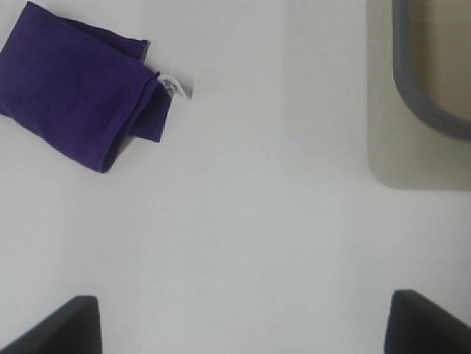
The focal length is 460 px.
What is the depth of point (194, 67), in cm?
51.4
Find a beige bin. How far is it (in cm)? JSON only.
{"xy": [426, 171], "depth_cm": 37.1}
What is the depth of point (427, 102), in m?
0.256
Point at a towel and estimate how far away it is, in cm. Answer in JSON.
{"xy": [69, 89], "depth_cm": 49.4}
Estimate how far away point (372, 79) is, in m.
0.451
